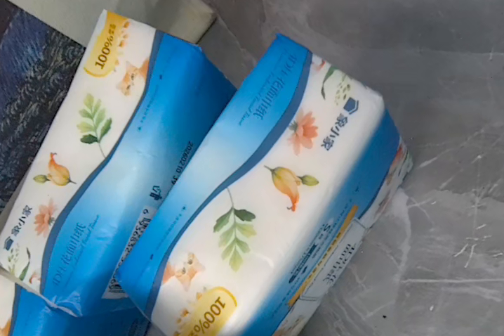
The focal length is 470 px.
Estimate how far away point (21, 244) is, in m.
0.231
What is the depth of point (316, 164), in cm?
19.5
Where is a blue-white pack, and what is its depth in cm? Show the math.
Pixel: (147, 96)
Opposite edges: (45, 298), (175, 37)
Apparent span = sqrt((175 - 45)^2 + (298 - 37)^2) = 292 px
Physical span: about 13.1 cm
Distance from the camera = focal length * physical span / apparent span = 470 * 13.1 / 292 = 21.1 cm
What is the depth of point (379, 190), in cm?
23.2
